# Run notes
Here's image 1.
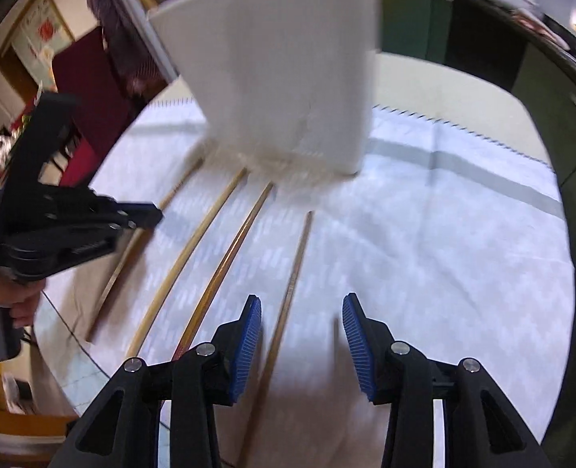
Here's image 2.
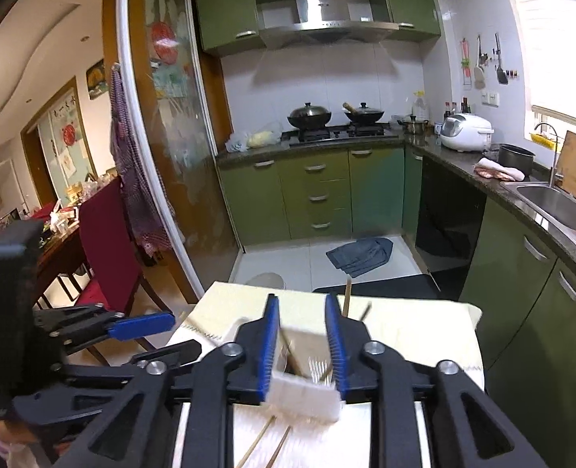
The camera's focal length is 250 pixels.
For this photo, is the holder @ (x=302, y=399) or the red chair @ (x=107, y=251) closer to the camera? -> holder
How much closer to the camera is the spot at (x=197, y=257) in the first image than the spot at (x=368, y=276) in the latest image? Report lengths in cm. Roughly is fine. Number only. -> 136
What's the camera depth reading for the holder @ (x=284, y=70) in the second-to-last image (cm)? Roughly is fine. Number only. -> 12
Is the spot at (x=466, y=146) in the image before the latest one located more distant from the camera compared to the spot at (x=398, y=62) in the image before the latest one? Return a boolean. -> False
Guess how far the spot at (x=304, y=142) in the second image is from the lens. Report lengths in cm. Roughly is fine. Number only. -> 159
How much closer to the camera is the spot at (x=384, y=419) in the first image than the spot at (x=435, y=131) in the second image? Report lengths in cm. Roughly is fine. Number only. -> 145
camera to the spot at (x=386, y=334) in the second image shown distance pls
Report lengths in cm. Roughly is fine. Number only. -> 39
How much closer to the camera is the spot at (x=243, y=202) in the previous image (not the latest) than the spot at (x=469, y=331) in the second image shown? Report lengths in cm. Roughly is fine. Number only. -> 14
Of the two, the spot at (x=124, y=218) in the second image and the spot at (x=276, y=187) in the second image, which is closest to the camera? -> spot at (x=124, y=218) in the second image
